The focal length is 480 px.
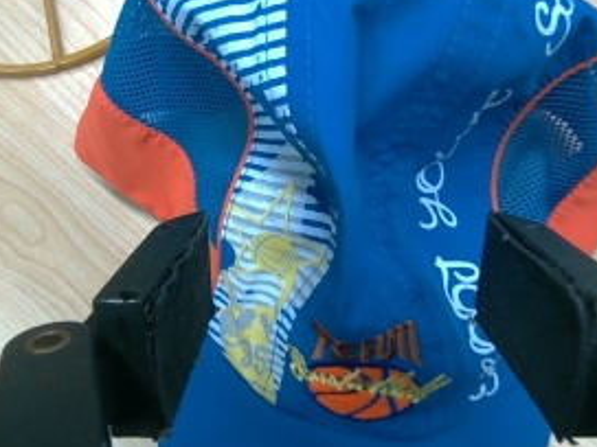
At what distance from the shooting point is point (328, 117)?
0.112m

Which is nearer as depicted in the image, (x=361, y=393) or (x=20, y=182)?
(x=361, y=393)

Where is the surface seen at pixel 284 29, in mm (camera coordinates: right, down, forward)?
(-4, -49, 120)

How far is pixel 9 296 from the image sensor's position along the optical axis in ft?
0.652

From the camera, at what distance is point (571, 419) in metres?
0.072

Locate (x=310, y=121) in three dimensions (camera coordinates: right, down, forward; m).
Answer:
(0.003, -0.024, 0.114)

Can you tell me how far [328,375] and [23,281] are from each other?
0.454 feet

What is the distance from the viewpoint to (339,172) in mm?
105

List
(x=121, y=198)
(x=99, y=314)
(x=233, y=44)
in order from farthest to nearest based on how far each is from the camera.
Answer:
(x=121, y=198), (x=233, y=44), (x=99, y=314)

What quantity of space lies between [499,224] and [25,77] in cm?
21.7

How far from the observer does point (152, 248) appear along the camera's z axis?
3.34 inches

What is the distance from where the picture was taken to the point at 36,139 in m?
0.212

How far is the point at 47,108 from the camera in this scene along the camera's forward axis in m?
0.215

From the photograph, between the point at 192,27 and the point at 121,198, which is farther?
the point at 121,198

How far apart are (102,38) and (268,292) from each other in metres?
0.156

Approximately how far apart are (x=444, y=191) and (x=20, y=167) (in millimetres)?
179

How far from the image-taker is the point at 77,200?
0.206 meters

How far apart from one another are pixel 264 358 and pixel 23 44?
7.36 inches

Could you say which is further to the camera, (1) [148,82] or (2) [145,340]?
(1) [148,82]

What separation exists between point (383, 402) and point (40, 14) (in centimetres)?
22.7

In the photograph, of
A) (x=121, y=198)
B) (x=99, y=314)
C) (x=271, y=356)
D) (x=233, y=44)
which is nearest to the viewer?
(x=99, y=314)

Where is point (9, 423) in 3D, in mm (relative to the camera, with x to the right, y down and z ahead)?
(-32, 22, 52)

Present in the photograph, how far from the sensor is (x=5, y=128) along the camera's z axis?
0.213m
